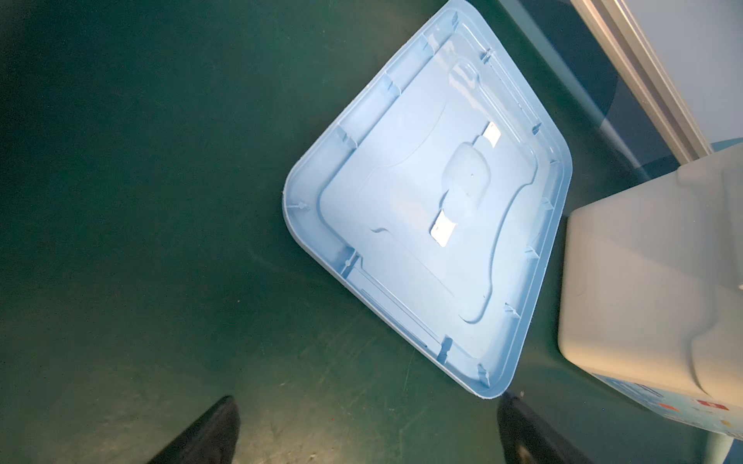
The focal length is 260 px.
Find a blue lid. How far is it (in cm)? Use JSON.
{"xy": [427, 189], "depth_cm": 22.8}
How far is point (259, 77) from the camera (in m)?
0.180
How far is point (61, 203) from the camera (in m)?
0.126
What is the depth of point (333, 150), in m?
0.190
